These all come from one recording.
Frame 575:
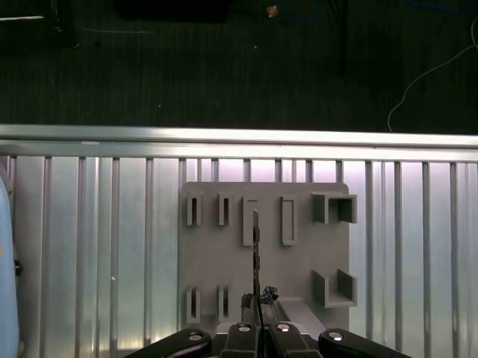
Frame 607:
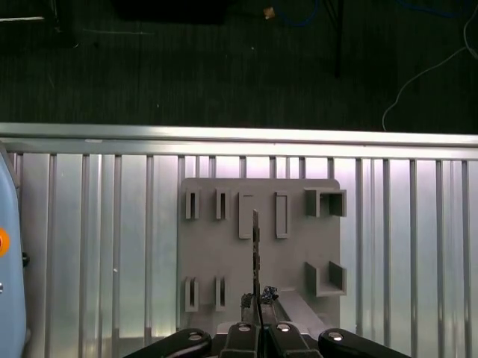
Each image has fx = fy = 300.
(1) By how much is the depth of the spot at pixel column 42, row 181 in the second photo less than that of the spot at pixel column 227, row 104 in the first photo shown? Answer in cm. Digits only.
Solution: 81
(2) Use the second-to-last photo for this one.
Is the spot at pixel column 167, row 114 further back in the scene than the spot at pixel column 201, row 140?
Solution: yep
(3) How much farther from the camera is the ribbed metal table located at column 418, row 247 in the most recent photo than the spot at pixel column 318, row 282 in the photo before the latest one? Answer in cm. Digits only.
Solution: 6
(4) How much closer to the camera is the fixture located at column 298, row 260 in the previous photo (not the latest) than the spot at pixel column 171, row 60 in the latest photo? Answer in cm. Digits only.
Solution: 81
